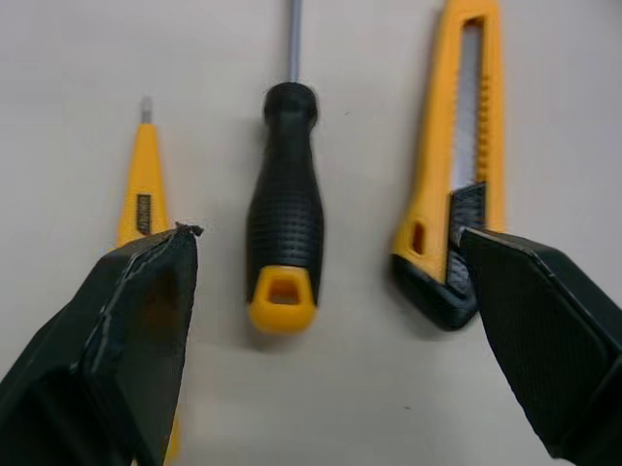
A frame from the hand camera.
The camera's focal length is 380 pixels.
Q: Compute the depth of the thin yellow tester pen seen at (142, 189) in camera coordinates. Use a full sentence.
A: The thin yellow tester pen seen at (142, 189) has a depth from the camera of 5.2 in.
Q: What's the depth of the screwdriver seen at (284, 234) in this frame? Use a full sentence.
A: The screwdriver seen at (284, 234) is at a depth of 4.7 in.
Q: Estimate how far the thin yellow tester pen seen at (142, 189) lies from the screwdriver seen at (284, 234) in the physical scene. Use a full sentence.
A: From the screwdriver seen at (284, 234) to the thin yellow tester pen seen at (142, 189) it is 2.2 in.
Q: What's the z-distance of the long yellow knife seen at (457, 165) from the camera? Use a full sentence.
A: In camera coordinates, the long yellow knife seen at (457, 165) has a depth of 5.5 in.
